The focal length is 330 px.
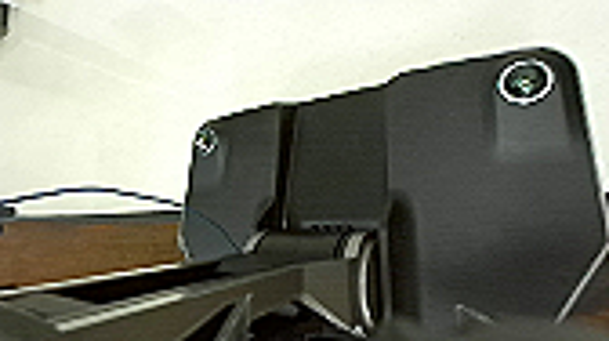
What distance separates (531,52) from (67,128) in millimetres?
1759

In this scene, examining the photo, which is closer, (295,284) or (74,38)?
(295,284)

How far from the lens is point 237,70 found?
102.5 cm

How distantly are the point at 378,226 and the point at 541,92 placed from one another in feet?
0.858

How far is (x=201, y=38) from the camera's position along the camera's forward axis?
1130 mm

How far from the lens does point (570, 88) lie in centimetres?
38.5

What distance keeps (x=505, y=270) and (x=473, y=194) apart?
9.4cm

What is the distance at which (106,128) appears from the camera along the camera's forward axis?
4.432ft

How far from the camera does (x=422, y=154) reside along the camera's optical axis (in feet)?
1.463

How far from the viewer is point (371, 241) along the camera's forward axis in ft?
1.294

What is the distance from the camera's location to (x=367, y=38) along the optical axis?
82.8 cm

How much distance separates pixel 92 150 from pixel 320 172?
124.9cm

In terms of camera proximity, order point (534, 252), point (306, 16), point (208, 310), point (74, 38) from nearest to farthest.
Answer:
point (208, 310) → point (534, 252) → point (306, 16) → point (74, 38)

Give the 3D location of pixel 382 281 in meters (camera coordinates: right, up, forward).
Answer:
(0.095, -0.135, 0.397)

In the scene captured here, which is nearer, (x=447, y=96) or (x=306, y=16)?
(x=447, y=96)

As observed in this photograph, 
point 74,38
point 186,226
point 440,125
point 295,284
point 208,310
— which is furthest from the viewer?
point 74,38

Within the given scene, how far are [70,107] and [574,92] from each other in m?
1.805

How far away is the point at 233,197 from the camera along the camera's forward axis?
0.606 m

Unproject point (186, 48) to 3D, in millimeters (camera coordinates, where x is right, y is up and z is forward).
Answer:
(-416, 431, 1161)

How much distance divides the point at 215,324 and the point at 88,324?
0.248ft

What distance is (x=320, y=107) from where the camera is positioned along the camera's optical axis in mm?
613

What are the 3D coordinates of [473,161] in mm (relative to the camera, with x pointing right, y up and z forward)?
(216, 11, 419)
